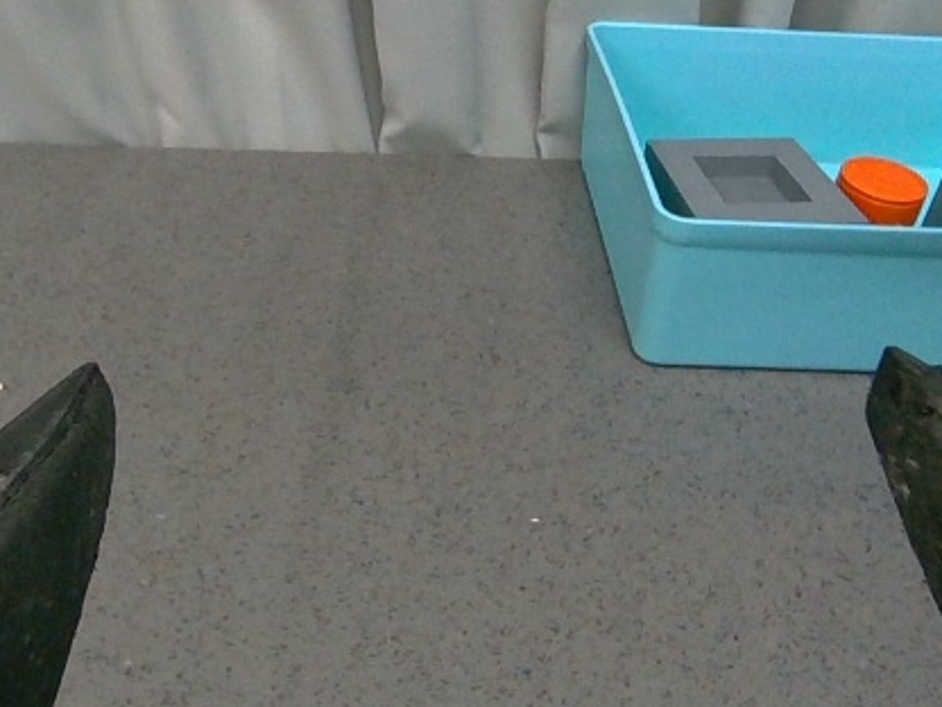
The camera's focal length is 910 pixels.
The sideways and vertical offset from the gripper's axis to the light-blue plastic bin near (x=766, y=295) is 7.0 inches right and 7.5 inches down.
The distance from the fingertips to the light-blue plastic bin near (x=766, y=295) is 15.5 inches.
